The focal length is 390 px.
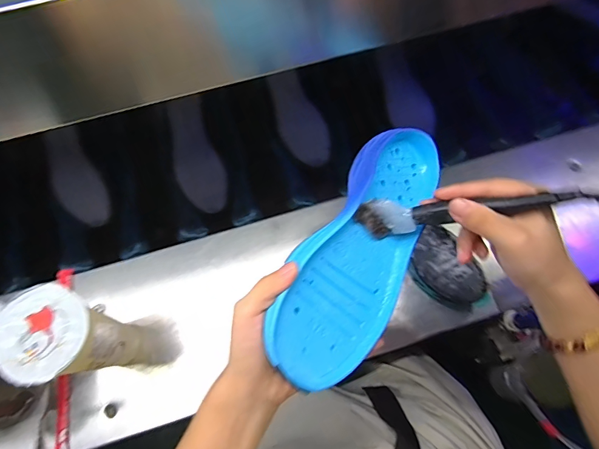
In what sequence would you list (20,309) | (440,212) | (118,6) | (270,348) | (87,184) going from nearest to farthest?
(270,348) → (440,212) → (20,309) → (118,6) → (87,184)

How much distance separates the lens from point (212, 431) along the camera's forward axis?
293 mm

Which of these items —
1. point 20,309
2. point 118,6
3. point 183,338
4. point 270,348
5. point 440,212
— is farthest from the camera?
point 183,338

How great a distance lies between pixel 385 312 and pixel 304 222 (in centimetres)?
28.5

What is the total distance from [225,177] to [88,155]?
0.215m

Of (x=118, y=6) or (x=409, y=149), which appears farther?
(x=118, y=6)

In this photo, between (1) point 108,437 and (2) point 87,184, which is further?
(2) point 87,184

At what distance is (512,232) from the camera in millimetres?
288

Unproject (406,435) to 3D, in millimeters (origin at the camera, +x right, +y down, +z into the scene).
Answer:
(116, 227, 426)

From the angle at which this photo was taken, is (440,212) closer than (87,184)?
Yes

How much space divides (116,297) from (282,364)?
385 mm

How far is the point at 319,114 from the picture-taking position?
0.670m

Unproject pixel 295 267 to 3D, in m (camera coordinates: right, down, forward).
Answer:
(-0.003, 0.032, 0.298)

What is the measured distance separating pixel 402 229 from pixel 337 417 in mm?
269

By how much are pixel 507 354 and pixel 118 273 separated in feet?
1.925

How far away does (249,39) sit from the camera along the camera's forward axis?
509 millimetres

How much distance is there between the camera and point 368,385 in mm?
562

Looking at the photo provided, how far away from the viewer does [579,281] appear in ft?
1.000

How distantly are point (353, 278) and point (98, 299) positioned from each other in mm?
405

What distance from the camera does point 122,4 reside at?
1.620 ft

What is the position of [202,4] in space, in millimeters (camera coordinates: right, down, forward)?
(-119, -270, 484)

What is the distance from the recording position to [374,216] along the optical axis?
1.112 feet

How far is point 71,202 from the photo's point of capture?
2.046 ft
